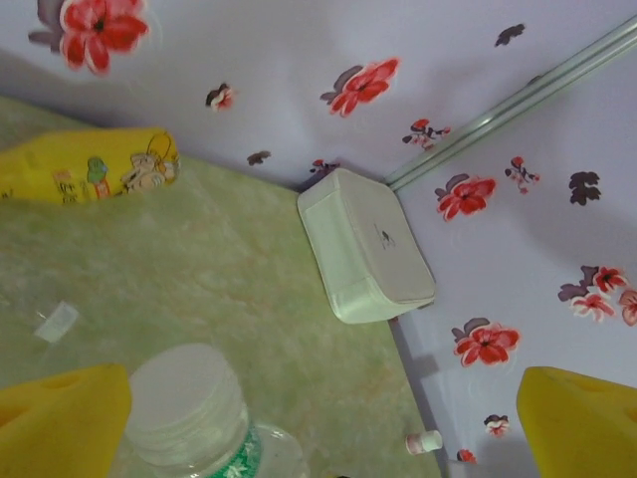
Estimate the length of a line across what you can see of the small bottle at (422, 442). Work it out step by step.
Actual size ≈ 5.7 cm
Endpoints: (406, 446), (442, 439)
Size in the image = √((442 − 406)² + (446 − 439)²) = 37 px
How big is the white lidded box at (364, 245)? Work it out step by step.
Actual size ≈ 26.9 cm
Endpoints: (336, 169), (392, 317)
Size in the image = √((392 − 336)² + (317 − 169)²) = 158 px
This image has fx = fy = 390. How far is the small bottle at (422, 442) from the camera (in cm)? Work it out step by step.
Distance = focal length × actual size / size in the image = 390 × 5.7 / 37 = 60.1 cm
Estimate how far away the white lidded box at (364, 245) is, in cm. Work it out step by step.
Distance = focal length × actual size / size in the image = 390 × 26.9 / 158 = 66.4 cm
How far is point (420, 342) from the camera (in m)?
0.778
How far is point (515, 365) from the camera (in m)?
0.670
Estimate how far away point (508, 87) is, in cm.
67.0
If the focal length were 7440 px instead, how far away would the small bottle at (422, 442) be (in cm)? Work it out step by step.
Distance = focal length × actual size / size in the image = 7440 × 5.7 / 37 = 1146.2 cm
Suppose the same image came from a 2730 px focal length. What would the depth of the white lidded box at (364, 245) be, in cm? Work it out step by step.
Distance = focal length × actual size / size in the image = 2730 × 26.9 / 158 = 464.8 cm
